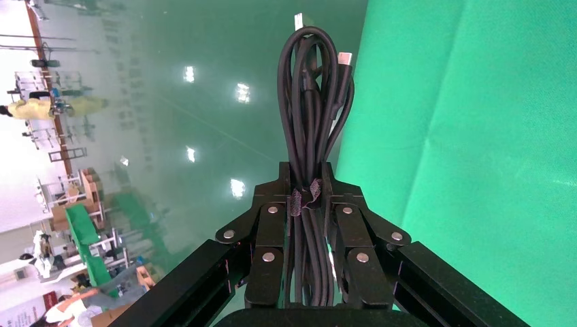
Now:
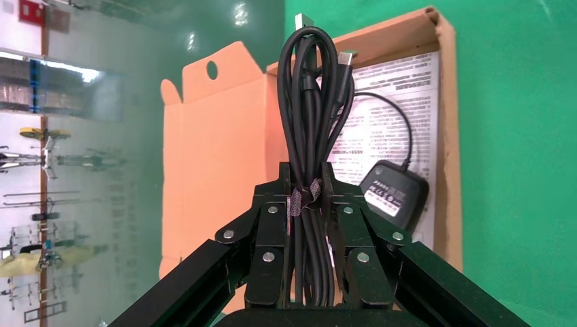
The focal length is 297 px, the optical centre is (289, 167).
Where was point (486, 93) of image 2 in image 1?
out of view
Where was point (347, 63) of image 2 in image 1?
moved
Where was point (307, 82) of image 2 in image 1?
moved
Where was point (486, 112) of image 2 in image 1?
out of view
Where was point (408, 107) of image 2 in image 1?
out of view
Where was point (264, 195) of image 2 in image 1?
on the gripper
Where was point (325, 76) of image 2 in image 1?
moved
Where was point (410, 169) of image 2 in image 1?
out of view
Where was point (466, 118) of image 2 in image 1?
out of view
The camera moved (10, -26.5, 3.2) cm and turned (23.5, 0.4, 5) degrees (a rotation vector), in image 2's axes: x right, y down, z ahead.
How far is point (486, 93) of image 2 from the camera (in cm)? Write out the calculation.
In image 1: out of view, so can't triangulate
Estimated depth ≈ 20.8 cm
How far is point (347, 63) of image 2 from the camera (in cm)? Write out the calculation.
In image 1: it moved, so can't triangulate
Estimated depth ≈ 15.3 cm
